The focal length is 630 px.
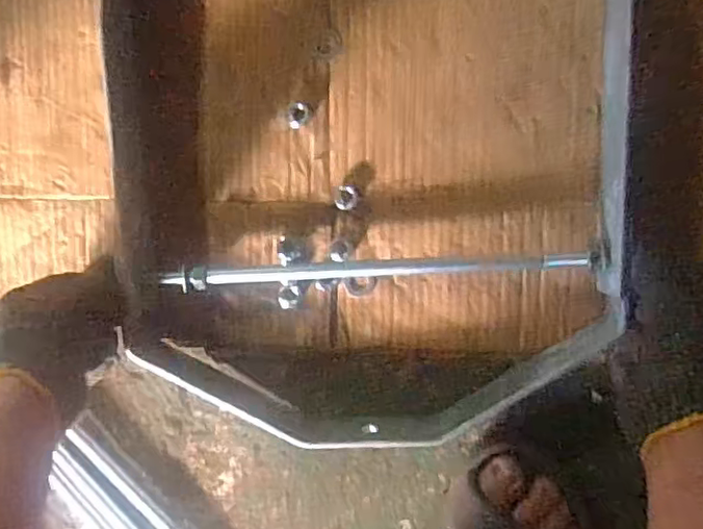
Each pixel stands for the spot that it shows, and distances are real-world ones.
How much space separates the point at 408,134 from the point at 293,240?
0.124 m

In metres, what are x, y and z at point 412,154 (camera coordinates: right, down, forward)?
(0.048, -0.086, 0.497)

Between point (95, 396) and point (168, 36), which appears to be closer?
point (168, 36)

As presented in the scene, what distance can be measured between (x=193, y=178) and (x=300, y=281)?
0.121 meters

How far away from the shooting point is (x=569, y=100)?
0.482 m

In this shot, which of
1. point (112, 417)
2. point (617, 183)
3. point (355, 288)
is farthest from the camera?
point (112, 417)

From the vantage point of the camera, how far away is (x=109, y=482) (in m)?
0.576

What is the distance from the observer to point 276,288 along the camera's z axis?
1.700ft

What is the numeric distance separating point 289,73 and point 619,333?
31.9 centimetres

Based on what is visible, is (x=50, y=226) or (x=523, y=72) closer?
(x=523, y=72)

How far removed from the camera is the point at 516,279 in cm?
50.7

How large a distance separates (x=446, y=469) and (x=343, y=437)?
0.093m

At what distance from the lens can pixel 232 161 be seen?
0.512m

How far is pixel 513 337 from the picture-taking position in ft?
1.686

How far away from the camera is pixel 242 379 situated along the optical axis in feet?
1.810

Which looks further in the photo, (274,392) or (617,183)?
(274,392)

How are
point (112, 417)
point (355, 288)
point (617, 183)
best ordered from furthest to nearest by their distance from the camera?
point (112, 417), point (355, 288), point (617, 183)

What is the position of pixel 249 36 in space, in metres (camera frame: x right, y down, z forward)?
(-0.081, -0.180, 0.495)

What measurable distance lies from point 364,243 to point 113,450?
11.74 inches

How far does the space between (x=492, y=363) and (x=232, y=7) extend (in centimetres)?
35.2

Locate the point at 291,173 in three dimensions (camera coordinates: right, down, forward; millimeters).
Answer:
(-48, -74, 508)

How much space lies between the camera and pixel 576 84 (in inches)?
18.91

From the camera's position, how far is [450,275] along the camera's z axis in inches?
20.03
